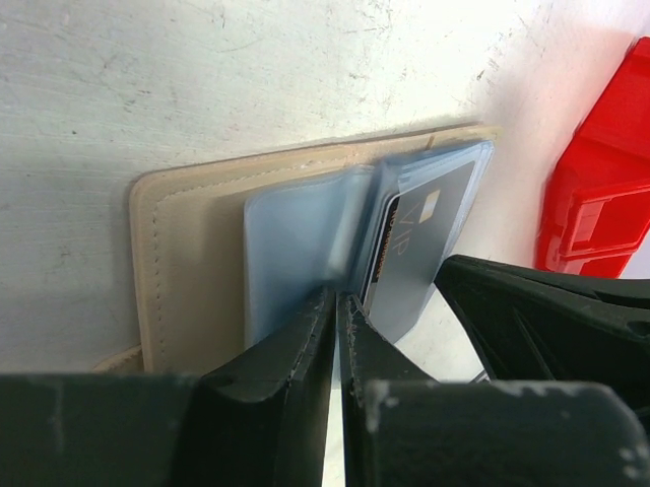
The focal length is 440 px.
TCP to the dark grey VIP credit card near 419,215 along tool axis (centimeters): 2.9
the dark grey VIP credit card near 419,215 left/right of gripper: right
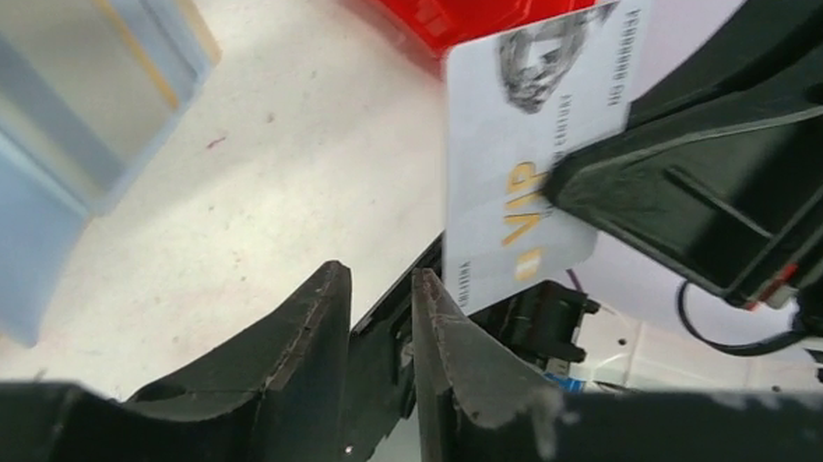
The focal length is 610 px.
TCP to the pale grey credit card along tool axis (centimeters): 2.6
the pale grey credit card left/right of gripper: right
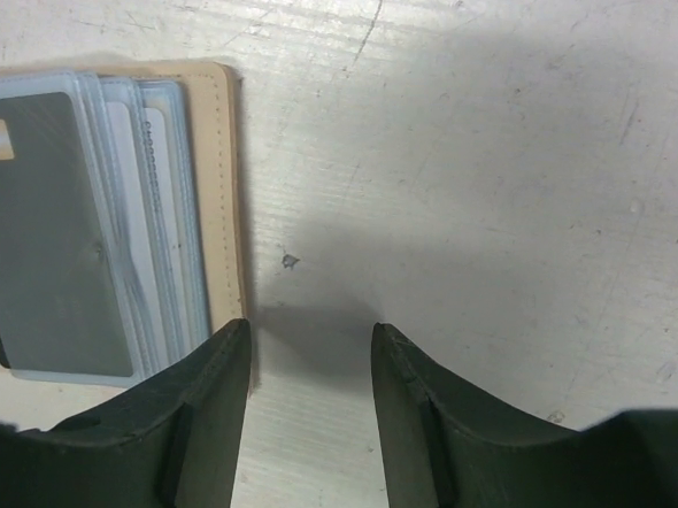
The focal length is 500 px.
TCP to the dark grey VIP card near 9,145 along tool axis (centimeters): 3.8
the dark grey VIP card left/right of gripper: left
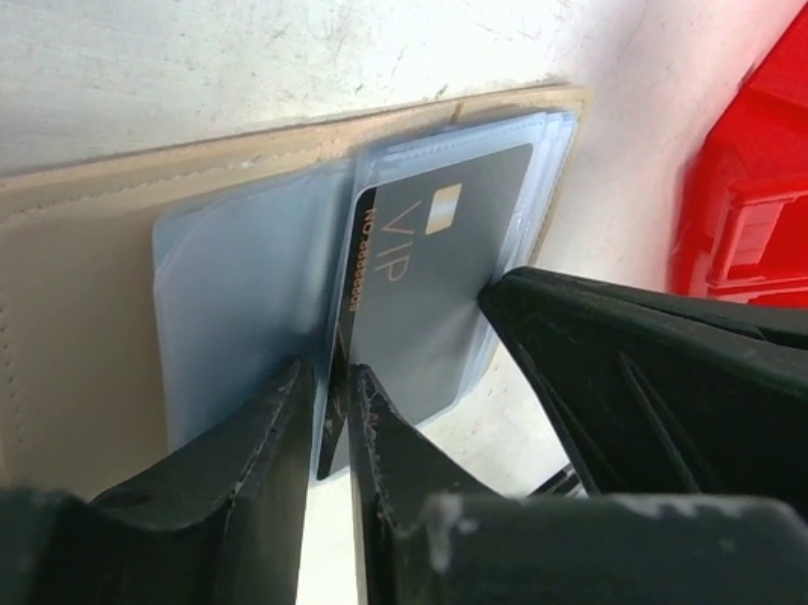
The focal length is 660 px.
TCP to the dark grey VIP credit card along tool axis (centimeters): 2.5
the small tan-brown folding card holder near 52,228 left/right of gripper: left
